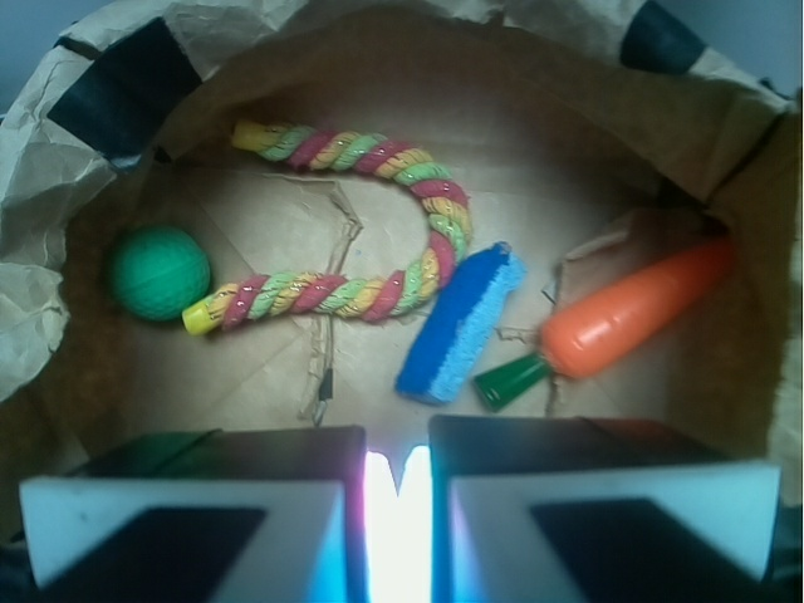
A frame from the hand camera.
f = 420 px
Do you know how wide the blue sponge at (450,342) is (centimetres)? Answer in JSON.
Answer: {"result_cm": 2.6}
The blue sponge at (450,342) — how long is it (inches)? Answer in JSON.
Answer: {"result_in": 2.9}
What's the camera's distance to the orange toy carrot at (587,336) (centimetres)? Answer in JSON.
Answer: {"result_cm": 16.6}
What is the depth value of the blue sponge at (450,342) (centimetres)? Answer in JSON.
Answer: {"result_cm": 16.9}
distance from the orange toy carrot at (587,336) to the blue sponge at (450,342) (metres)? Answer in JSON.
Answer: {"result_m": 0.056}
